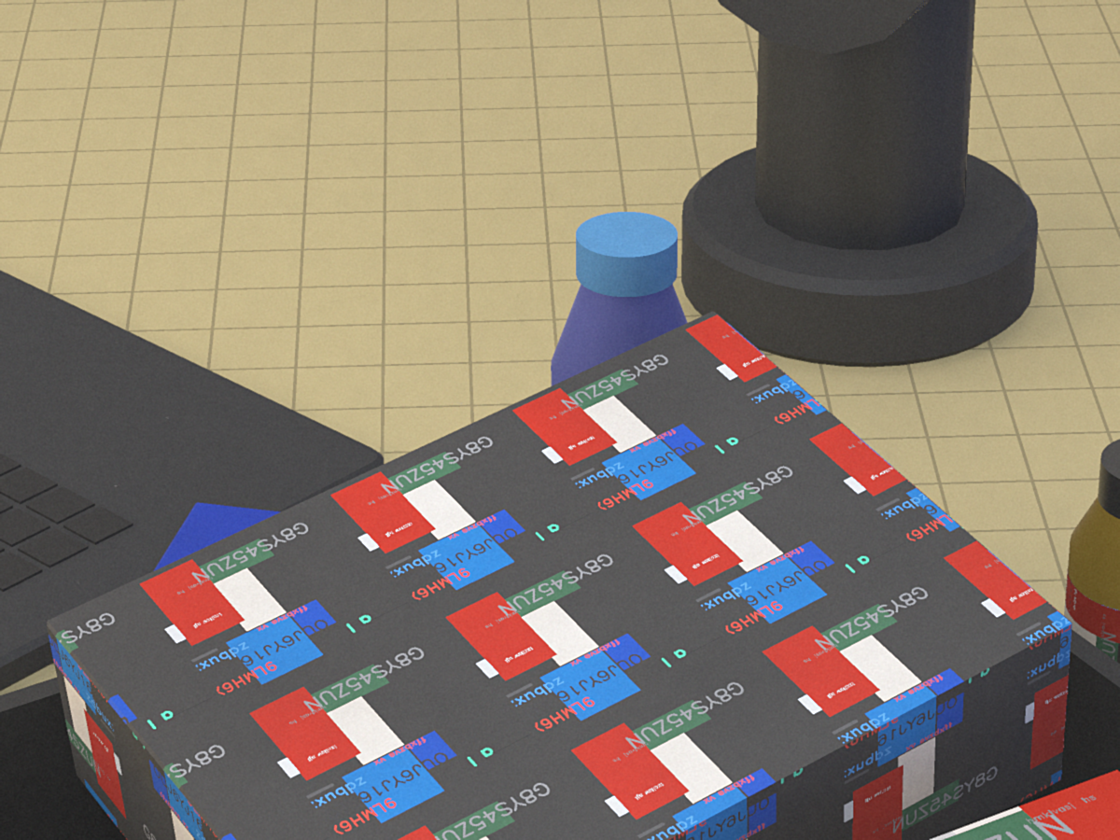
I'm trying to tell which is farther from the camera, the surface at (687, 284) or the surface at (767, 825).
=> Between the surface at (687, 284) and the surface at (767, 825), the greater distance from the camera belongs to the surface at (687, 284).
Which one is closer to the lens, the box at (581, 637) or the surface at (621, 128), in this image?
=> Weighing the box at (581, 637) against the surface at (621, 128) for camera distance, the nearer is the box at (581, 637).
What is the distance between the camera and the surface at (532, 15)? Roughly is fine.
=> Seen from the camera, the surface at (532, 15) lies at a depth of 5 feet.
